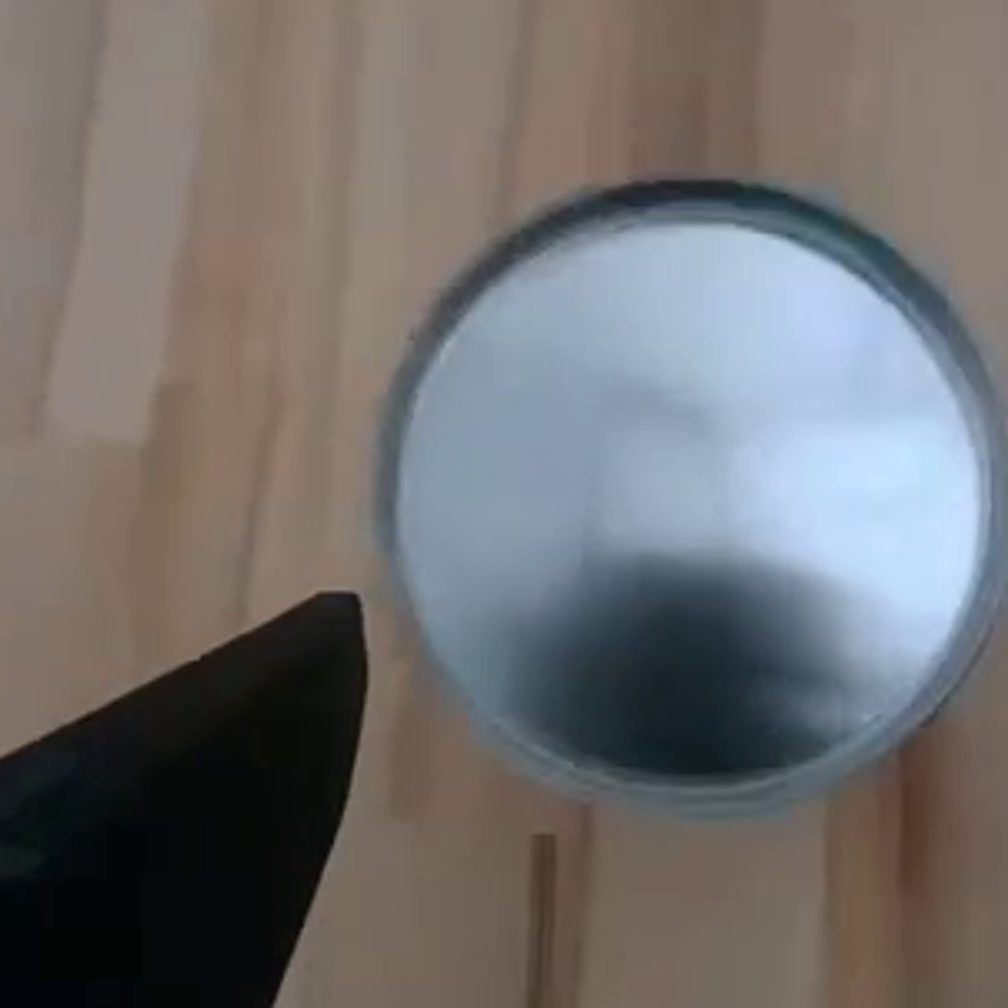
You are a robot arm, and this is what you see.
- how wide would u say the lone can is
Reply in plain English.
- It's about 6.9 cm across.
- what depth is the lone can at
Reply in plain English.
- Close to 11.8 cm.
